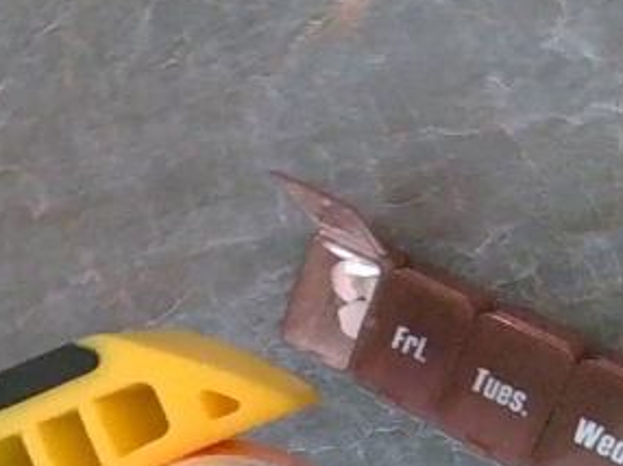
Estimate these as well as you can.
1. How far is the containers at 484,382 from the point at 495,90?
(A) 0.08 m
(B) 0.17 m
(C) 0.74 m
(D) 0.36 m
A
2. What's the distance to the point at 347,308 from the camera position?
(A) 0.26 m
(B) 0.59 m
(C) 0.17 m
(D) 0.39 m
A
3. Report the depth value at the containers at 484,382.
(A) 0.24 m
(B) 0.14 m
A
